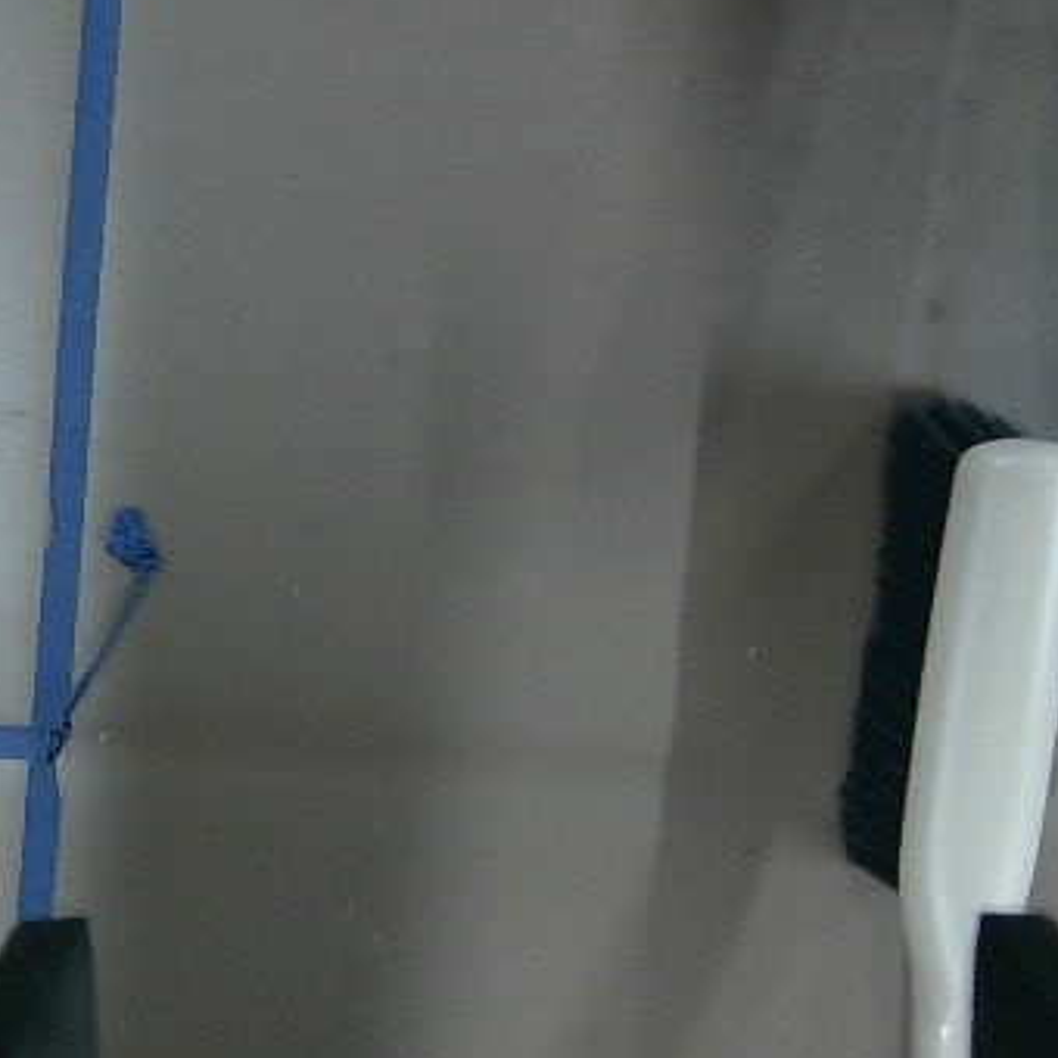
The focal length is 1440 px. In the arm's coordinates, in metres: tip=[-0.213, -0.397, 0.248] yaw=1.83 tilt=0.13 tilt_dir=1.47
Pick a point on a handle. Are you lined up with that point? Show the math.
Handle: at (1015, 539)
Spot straight below the gripper: (366, 497)
Error right in the image: about 0.166 m
Error up in the image: about -0.006 m
Image right, in the arm's axes = (cos(yaw), sin(yaw)) = (cos(1.83), sin(1.83)) = (-0.256, 0.967)
Image up, in the arm's axes = (-sin(yaw), cos(yaw)) = (-0.967, -0.256)
Move = error right * image right + error up * image up = 0.166 * (-0.256, 0.967) + (-0.006) * (-0.967, -0.256) = (-0.037, 0.162) m
New position = tip + move = (-0.213, -0.397) + (-0.037, 0.162) = (-0.250, -0.235) m
Distance to move = sqrt((-0.037)^2 + 0.162^2) = 0.166 m
Lined up (within 0.02 m)? 0.166 >= 0.02, so no
